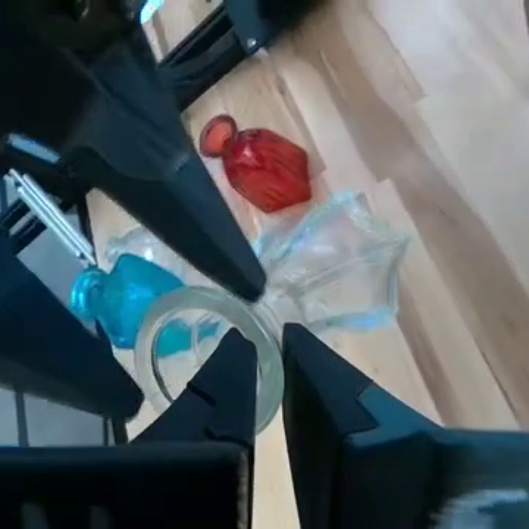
Query: The red vase width? Tell me briefly.
Result: 6 cm, roughly.
